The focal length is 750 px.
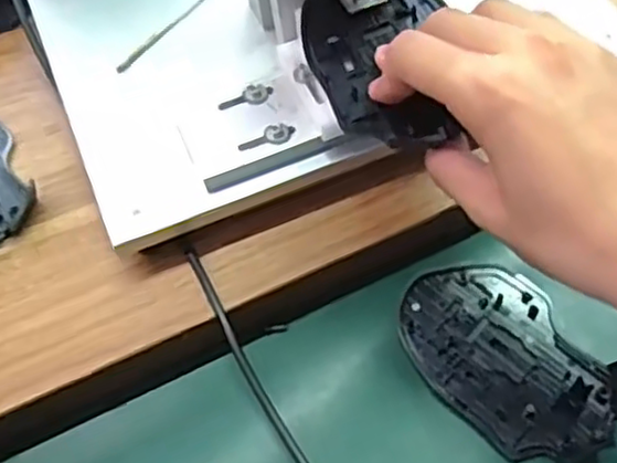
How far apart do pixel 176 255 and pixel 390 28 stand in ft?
0.495

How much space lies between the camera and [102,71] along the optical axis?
420 mm

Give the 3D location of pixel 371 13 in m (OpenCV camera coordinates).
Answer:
(0.031, -0.104, 0.359)

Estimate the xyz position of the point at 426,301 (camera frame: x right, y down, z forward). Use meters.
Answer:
(0.060, 0.035, 0.372)

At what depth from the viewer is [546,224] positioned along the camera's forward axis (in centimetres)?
25.7

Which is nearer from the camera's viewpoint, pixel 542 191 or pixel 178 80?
pixel 542 191

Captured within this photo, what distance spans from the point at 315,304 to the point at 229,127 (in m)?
0.098

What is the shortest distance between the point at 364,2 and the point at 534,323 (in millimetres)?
177

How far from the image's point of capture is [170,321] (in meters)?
0.356

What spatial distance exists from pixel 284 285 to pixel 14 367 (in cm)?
12.5

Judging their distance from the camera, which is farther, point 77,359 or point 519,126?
point 77,359

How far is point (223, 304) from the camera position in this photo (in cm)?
35.8

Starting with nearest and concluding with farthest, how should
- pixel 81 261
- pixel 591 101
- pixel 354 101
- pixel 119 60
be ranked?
1. pixel 591 101
2. pixel 354 101
3. pixel 81 261
4. pixel 119 60

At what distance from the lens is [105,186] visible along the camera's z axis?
37.4cm

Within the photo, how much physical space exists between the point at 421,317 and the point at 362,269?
0.126ft

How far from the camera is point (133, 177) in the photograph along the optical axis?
0.374 meters

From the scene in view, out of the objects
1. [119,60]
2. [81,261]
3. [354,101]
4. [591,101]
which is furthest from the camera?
[119,60]

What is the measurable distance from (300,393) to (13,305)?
14.3cm

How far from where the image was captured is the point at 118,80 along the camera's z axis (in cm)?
41.4

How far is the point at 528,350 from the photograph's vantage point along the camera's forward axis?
355 mm

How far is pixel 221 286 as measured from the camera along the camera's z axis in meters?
0.362

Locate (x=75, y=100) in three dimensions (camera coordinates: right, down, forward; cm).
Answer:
(-12.1, -6.9, 41.0)

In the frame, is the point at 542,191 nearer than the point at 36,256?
Yes
